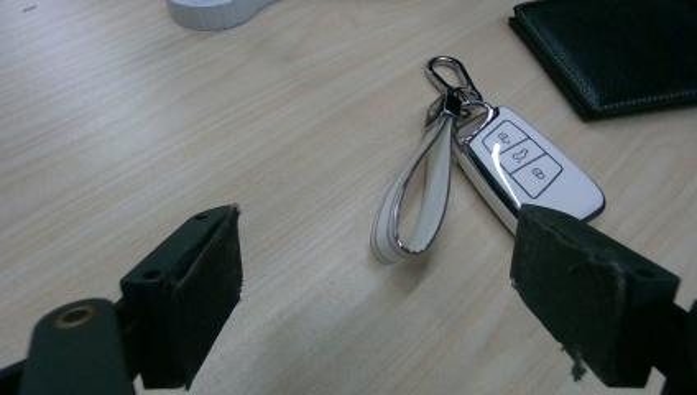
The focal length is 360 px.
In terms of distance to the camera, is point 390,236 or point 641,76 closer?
point 390,236

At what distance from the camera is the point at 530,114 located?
192 mm

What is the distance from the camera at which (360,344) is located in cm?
12.6

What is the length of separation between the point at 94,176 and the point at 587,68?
10.23 inches

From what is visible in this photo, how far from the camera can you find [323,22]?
0.234 meters

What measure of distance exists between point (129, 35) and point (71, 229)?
0.454 ft

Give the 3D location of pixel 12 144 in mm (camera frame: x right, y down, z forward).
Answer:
(-162, -26, 171)

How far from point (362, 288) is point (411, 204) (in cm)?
4.5

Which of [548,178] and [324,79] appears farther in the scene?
[324,79]

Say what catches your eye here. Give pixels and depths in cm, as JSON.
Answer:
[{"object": "black leather wallet", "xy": [612, 45], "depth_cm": 20.7}, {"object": "white car key fob", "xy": [530, 170], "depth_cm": 15.0}]

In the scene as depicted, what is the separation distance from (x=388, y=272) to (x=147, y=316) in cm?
9.5

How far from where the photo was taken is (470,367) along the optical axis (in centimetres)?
12.2

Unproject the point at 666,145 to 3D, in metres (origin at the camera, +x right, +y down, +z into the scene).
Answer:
(0.164, -0.027, 0.183)

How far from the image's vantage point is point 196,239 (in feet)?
0.237

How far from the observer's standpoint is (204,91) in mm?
195

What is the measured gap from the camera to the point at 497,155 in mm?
155

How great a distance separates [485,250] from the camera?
147 millimetres
